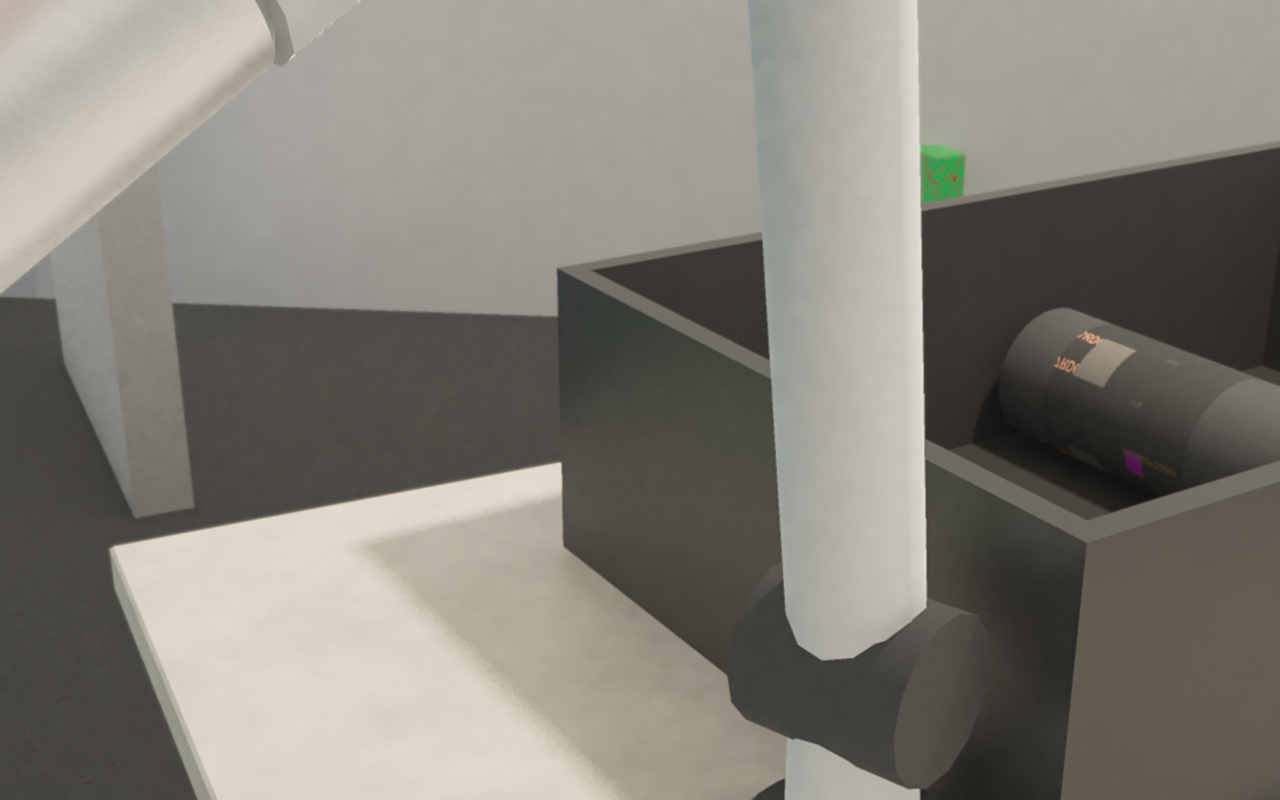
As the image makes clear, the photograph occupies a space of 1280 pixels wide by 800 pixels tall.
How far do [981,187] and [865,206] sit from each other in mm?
2893

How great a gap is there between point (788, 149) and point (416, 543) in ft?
1.71

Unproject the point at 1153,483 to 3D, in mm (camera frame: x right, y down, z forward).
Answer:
(307, 50, 1015)

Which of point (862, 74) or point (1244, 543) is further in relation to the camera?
point (1244, 543)

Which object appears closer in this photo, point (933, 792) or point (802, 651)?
point (802, 651)

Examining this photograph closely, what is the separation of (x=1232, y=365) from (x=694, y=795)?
66.7 centimetres

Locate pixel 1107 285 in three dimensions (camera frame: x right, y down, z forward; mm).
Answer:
(316, -77, 1149)

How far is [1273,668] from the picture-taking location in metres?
0.70

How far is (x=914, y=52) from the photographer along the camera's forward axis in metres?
0.53

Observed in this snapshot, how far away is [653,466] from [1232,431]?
33.7 centimetres

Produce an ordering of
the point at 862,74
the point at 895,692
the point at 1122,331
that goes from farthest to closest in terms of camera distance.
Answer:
the point at 1122,331 > the point at 895,692 > the point at 862,74

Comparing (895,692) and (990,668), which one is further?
(990,668)

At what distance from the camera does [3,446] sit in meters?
2.91

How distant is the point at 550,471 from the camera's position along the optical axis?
1.09 m

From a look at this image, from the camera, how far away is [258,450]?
2.89m

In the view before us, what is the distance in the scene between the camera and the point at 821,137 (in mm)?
530

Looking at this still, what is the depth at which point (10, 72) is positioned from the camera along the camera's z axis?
263 millimetres

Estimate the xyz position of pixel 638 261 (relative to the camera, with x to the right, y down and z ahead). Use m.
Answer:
(-0.001, -0.077, 0.943)

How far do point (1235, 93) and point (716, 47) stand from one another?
0.99 metres

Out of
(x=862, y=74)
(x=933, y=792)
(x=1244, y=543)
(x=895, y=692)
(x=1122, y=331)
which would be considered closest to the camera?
(x=862, y=74)

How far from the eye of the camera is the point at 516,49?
3.36 metres

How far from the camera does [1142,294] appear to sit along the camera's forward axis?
3.838ft

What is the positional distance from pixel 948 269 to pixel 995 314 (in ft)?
0.19
